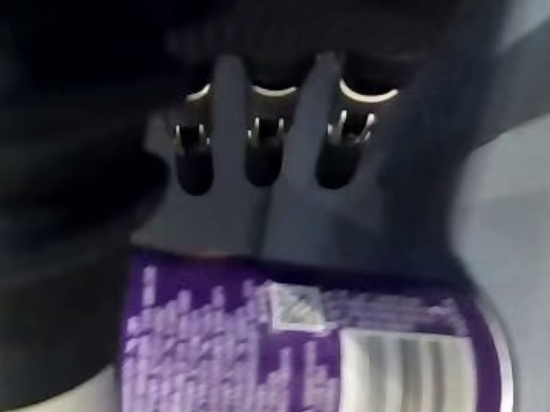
lens-to-point x=546, y=212 distance: 153 mm
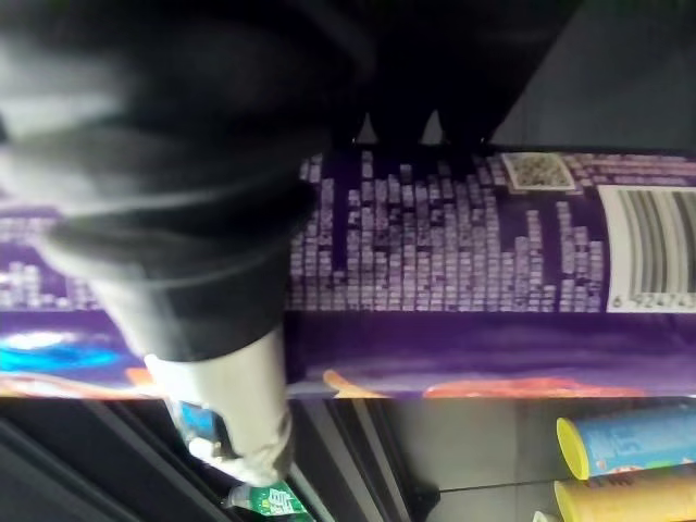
lens-to-point x=622, y=160 distance: 87 mm
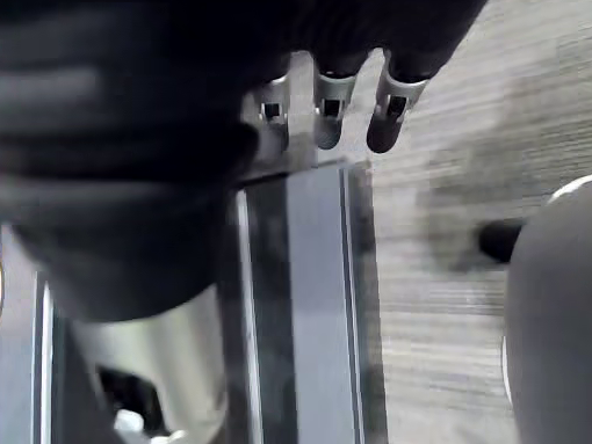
lens-to-point x=59, y=63 distance: 47 mm
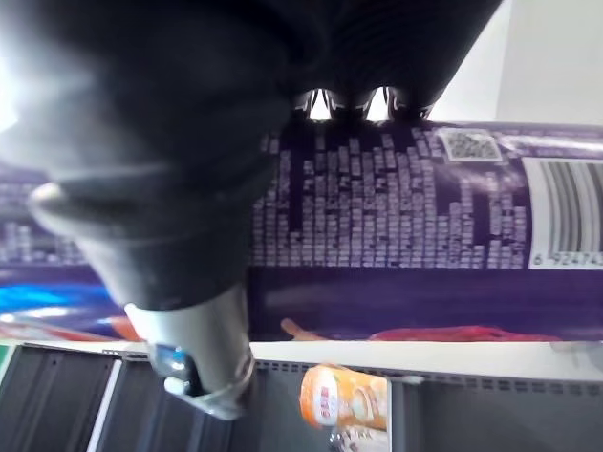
lens-to-point x=258, y=103 distance: 52 mm
